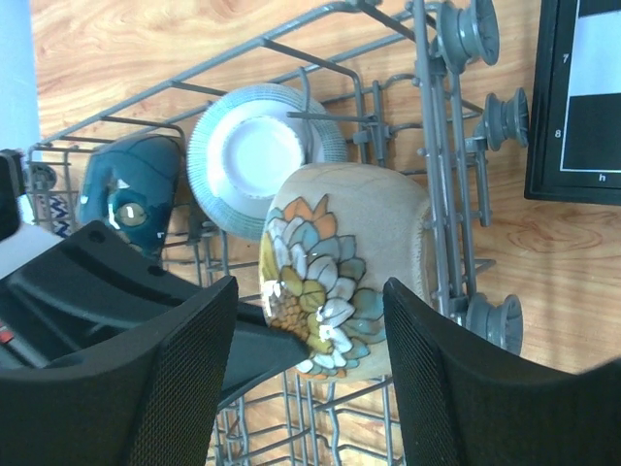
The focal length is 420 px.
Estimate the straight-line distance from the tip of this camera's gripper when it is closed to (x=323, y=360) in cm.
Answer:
4.5

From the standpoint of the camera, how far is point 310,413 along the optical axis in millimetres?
346

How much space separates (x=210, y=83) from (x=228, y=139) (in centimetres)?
16.8

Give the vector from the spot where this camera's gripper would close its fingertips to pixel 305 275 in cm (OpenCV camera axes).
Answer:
(-0.2, -0.1, 2.4)

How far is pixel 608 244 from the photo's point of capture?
208 mm

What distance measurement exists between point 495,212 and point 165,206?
24.5cm

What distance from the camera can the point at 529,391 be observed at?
43 millimetres

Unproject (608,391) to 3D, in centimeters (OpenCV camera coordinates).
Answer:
(2.6, 1.4, 3.5)

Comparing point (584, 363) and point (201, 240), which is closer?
point (584, 363)

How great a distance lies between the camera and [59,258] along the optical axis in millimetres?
182

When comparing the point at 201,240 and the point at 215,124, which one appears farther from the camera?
the point at 201,240

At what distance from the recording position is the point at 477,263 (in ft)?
0.809

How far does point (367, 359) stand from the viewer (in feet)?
0.568

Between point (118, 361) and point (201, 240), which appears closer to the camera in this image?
point (118, 361)

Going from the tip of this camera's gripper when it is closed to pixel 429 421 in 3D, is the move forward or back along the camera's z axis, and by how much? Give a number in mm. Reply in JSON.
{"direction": "back", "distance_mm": 67}

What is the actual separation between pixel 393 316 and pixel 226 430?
36.5cm

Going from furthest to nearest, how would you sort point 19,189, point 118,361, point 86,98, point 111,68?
point 86,98
point 111,68
point 19,189
point 118,361

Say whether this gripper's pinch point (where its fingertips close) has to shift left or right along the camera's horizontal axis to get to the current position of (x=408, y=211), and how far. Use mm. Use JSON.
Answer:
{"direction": "right", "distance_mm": 44}

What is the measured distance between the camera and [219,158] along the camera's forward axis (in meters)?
0.253

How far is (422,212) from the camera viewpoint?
0.609 ft

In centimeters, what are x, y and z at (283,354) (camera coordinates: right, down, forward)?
(-1.1, 5.2, 17.8)

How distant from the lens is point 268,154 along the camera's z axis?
24.3 cm

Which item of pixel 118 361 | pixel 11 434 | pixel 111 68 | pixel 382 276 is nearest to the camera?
pixel 11 434

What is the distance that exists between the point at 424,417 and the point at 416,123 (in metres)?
0.212

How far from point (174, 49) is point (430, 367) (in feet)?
1.394

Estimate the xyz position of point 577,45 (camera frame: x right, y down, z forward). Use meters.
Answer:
(0.127, -0.089, 0.191)

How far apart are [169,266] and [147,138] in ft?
0.508
